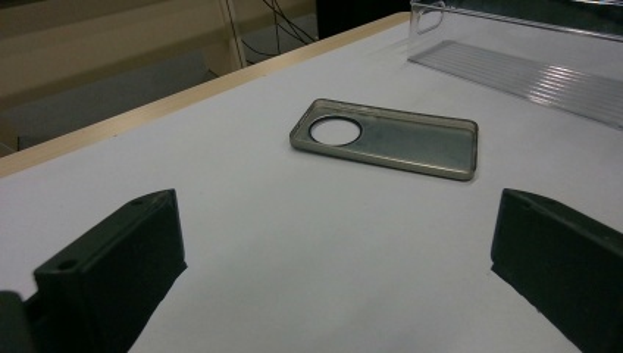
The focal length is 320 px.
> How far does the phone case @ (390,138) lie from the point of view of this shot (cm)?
30.6 centimeters.
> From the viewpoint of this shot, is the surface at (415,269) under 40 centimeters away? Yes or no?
yes
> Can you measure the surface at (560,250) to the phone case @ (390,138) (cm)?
Estimated: 25.2 centimeters.
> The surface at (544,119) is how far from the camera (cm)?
Somewhere near 31.4 centimeters.
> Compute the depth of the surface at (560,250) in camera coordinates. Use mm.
It's 61 millimeters away.
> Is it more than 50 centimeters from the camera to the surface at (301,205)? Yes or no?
no
